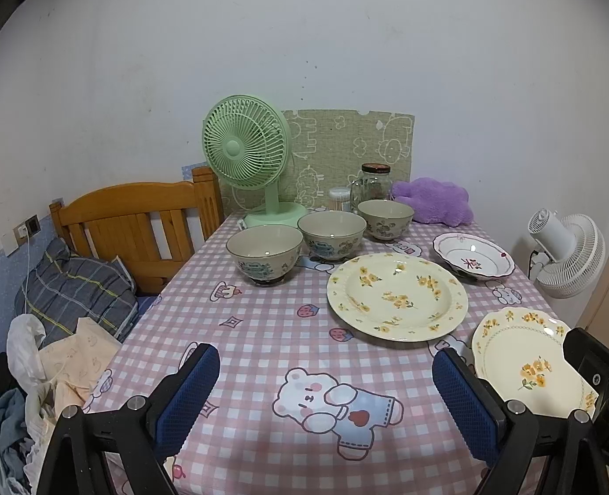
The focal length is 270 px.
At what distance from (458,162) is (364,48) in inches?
16.18

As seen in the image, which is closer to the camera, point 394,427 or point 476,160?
point 394,427

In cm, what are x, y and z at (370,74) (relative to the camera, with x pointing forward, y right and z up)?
(59.0, 16.1, 45.8)

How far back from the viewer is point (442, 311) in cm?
32.8

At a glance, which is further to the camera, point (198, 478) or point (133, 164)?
point (133, 164)

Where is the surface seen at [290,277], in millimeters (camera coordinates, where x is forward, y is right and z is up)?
(460, -25, -51)

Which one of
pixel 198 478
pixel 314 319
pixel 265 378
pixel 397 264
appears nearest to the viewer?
pixel 198 478

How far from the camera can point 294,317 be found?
369 mm

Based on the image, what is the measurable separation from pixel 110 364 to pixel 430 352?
0.435 meters

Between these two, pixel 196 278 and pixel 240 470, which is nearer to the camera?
pixel 240 470

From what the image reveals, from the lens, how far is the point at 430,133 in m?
0.637

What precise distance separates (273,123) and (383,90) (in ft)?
1.099

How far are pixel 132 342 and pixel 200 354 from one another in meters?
0.326

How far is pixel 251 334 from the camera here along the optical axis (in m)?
0.344

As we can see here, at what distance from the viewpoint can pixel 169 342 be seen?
326 mm

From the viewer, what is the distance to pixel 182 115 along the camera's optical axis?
68.7 centimetres

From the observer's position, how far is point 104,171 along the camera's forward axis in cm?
78.5

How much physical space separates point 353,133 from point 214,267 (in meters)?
0.486

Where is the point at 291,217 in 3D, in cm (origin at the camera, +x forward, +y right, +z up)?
(66.2, -3.2, 7.3)

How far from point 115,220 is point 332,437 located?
103.2cm

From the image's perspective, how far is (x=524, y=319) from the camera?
283 millimetres

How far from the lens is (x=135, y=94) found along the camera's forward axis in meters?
0.654

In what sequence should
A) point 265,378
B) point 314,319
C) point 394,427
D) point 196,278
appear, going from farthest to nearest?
point 196,278 > point 314,319 > point 265,378 > point 394,427
